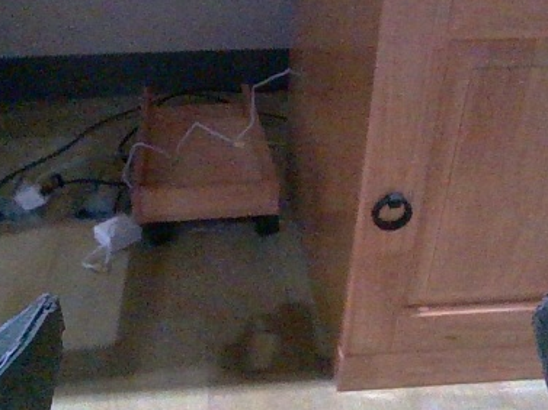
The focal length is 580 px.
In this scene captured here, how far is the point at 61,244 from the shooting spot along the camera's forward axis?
998 mm

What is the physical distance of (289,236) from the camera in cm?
102.8

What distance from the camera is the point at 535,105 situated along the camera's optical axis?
0.564 metres

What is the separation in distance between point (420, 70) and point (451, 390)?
0.434 m

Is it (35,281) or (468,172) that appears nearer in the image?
(468,172)

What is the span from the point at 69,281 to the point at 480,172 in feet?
2.128

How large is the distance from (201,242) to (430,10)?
0.625 meters

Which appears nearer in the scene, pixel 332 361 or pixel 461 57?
pixel 461 57

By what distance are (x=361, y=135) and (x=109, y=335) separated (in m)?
0.489

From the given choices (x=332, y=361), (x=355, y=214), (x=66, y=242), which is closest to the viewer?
(x=355, y=214)

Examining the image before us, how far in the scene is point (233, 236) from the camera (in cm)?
102.7

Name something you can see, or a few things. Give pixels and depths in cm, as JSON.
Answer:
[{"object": "cabinet door", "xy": [522, 153], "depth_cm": 59.3}]

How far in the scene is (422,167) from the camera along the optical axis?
589mm

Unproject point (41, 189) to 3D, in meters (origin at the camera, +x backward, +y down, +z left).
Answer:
(-1.135, -0.031, 0.465)

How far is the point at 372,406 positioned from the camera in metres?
0.737

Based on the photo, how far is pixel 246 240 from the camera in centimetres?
102.0

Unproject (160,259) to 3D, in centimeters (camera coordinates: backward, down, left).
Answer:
(-97.3, 9.2, 19.2)

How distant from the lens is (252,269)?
955mm
